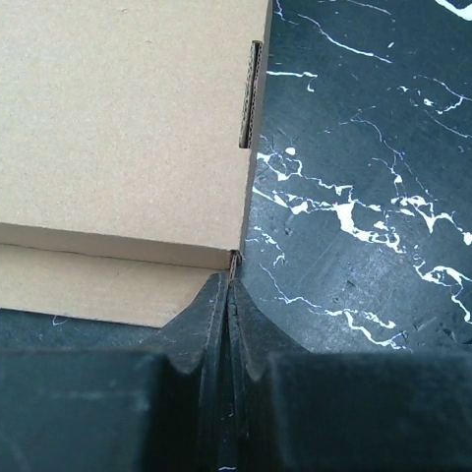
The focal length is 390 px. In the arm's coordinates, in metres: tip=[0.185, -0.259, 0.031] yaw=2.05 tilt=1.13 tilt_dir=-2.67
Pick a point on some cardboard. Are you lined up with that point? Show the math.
Cardboard: pixel (88, 122)
Where the gripper would land, going straight down: (226, 293)
Gap right in the picture ≈ -0.055 m
Gap up in the picture ≈ 0.063 m
Picture right, in the arm's axes = (cos(yaw), sin(yaw)) = (cos(2.05), sin(2.05)) = (-0.461, 0.887)
Picture up, in the arm's axes = (-sin(yaw), cos(yaw)) = (-0.887, -0.461)
Move = gap right × picture right + gap up × picture up = -0.055 × (-0.461, 0.887) + 0.063 × (-0.887, -0.461) = (-0.031, -0.078) m
Target = tip + move = (0.185, -0.259) + (-0.031, -0.078) = (0.154, -0.337) m
Distance to move = √((-0.031)² + (-0.078)²) = 0.084 m
Lined up (within 0.02 m)? 0.084 ≥ 0.02, so no
